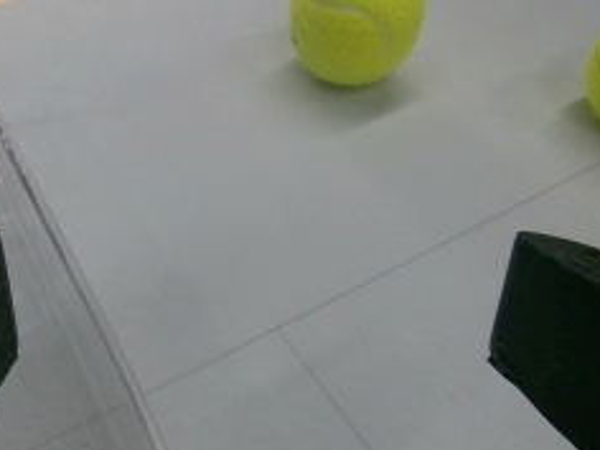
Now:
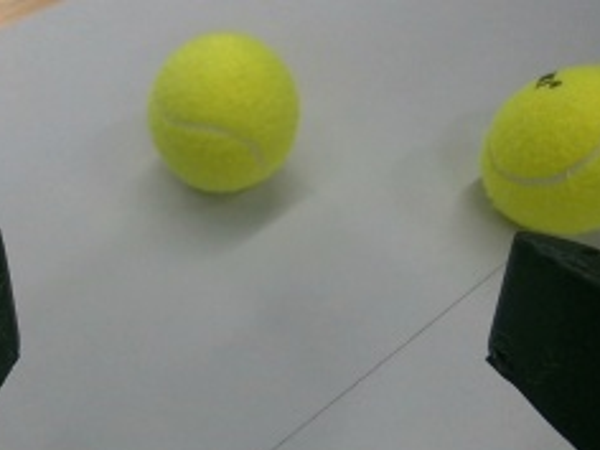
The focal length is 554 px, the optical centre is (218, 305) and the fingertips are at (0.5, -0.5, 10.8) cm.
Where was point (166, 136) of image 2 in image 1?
[309, 17]
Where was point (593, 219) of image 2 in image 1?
out of view
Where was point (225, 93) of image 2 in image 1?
out of view
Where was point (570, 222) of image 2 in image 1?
out of view
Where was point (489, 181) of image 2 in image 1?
[594, 85]
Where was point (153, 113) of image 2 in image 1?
[301, 0]
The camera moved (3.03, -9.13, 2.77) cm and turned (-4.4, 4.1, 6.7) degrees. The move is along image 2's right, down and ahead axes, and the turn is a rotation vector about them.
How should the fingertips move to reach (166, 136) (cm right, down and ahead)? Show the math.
In image 1: (309, 17)
Lens distortion: small
Corrected for the turn = (309, 17) rotated by (4.4, -4.1, -6.7) degrees = (234, -44)
Disparity in y = -44 - 136 = -180 px
Pixels from centre = -44 - 305 = -349 px
Depth = (focal length * move down - pixels from centre * move ahead) / disparity = (554 * (-9.13) - (-349) * 2.77) / (-180) = (-5058.02 - (-966.73)) / (-180) = -4091.29 / (-180) = 22.7 cm
Right of the camera = (x - centre x) * depth / focal length = (166 - 218) * 22.7 / 554 = -2.1 cm
Down from the camera = (y - centre y) * depth / focal length = (136 - 305) * 22.7 / 554 = -6.9 cm
From the fingertips = (right, down, depth) - fingertips = (-2.1, -6.9, 22.7) - (0.5, -0.5, 10.8) = (-2.6, -6.4, 11.9) cm
If I closed now, would that point be between the fingertips? no
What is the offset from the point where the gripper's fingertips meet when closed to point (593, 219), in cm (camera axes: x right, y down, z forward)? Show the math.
In image 1: out of view, so can't triangulate
Depth by eye ≈ 21.6 cm
Right of the camera ≈ 14.8 cm
Down from the camera ≈ -3.4 cm
From the fingertips = (right, down, depth) - fingertips = (14.8, -3.4, 21.6) - (0.5, -0.5, 10.8) = (14.3, -2.9, 10.8) cm
If I closed now, would that point be between the fingertips? no
